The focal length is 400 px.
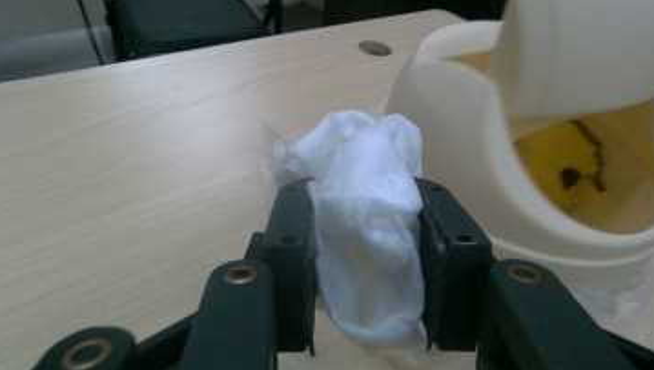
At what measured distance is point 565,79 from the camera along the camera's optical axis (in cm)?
12.9

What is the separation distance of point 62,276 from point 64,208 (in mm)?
60

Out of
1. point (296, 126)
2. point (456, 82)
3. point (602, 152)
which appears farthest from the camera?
point (296, 126)

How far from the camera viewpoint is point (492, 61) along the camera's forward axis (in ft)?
0.45

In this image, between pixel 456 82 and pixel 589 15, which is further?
pixel 456 82

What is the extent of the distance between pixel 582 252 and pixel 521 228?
2.4 centimetres

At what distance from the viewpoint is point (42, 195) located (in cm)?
29.1

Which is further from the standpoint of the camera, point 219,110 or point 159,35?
point 159,35

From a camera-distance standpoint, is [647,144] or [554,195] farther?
[554,195]

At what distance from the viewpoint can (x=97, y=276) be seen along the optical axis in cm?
25.2

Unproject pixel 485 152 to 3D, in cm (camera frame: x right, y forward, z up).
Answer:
(5.4, 13.6, 1.1)

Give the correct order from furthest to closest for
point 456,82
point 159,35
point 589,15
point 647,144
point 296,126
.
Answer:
1. point 159,35
2. point 296,126
3. point 647,144
4. point 456,82
5. point 589,15

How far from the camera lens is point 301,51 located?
0.52 metres

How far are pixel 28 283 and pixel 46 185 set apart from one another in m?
0.09

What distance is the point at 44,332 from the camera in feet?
0.73

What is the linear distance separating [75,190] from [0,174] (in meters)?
0.06

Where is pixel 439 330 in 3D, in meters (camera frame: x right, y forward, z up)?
(0.023, 0.081, -0.030)

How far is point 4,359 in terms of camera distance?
0.21 m

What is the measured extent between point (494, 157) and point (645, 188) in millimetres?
106

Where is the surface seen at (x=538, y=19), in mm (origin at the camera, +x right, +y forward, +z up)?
(65, 122, 51)

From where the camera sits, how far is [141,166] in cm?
32.8

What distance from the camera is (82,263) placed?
0.26 m

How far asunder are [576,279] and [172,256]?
0.772ft
